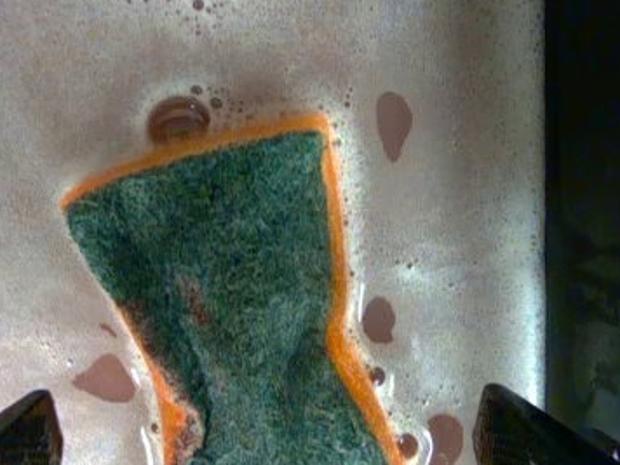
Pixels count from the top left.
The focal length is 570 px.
what is distance of point (474, 201) to the camera
Measure in cm. Just the number.
Answer: 12.2
Camera-to-point (220, 319) range (cm)? Just the number.
Answer: 10.9
From where this photo was taken, how far away is point (453, 455) (cm)? Just the number.
Answer: 13.0
From the camera's point of view, is point (246, 429) more than 6.9 centimetres away?
Answer: yep
From the camera, how far is point (552, 232) (cm)? Just the number.
Answer: 12.2
How far is point (552, 232) away from point (474, 201) (cm)? Just the number.
Answer: 1.8
